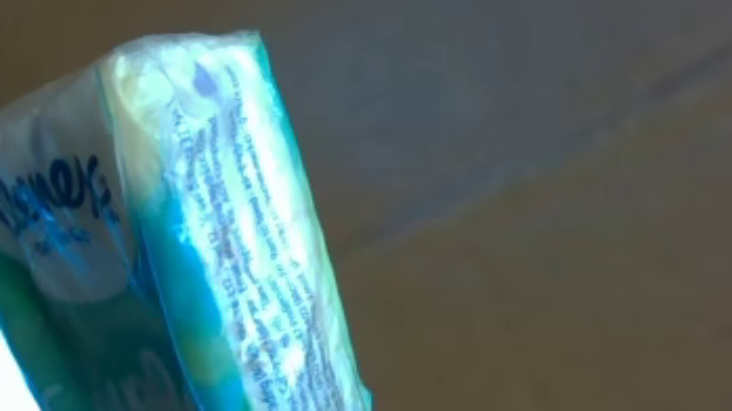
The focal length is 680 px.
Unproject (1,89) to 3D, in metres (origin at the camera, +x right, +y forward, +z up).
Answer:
(-0.133, 0.237, 0.043)

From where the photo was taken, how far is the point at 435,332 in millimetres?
239

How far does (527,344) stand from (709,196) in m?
0.072

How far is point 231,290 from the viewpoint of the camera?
7.3cm

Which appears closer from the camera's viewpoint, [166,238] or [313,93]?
[166,238]

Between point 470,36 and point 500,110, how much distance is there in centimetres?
2.2

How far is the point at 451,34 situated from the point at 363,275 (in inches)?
3.34

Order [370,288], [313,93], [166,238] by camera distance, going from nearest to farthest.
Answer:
[166,238] → [313,93] → [370,288]

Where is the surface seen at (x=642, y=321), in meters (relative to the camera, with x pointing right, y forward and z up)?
(0.085, 0.219, -0.037)

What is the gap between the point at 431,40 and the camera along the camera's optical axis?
0.652 ft

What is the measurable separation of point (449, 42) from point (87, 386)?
14.7cm

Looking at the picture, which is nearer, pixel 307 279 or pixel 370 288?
pixel 307 279

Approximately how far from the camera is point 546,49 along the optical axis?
0.193 metres

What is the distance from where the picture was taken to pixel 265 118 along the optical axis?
84mm

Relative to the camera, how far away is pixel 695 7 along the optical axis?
0.181 meters

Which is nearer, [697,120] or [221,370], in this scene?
[221,370]

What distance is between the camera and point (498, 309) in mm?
229

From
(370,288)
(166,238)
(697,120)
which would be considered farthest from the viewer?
(370,288)

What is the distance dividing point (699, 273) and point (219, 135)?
17.6 cm

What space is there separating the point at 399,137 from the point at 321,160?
26 mm

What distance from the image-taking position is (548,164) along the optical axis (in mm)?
205

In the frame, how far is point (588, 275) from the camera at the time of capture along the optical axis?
0.217 m

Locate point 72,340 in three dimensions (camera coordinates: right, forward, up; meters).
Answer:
(-0.035, 0.078, -0.016)
